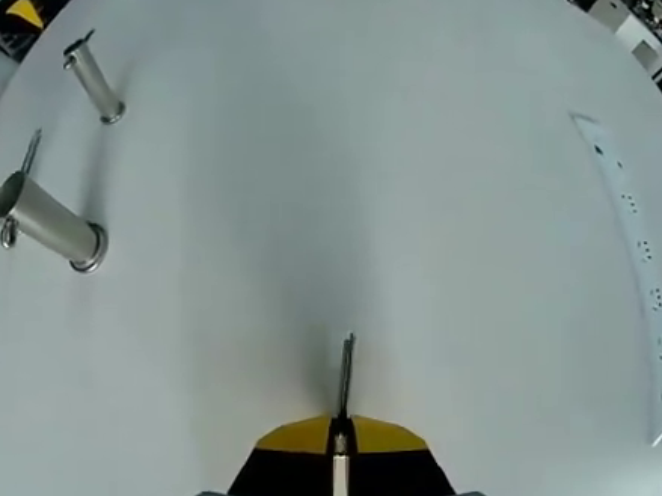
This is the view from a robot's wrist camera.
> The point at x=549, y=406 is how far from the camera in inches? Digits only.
5.1
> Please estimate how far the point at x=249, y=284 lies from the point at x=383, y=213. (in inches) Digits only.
2.8
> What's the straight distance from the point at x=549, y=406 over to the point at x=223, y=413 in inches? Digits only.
6.6
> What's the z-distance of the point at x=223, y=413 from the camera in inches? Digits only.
4.6
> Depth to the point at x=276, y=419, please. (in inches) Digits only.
4.7
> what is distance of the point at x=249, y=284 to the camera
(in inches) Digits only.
5.4
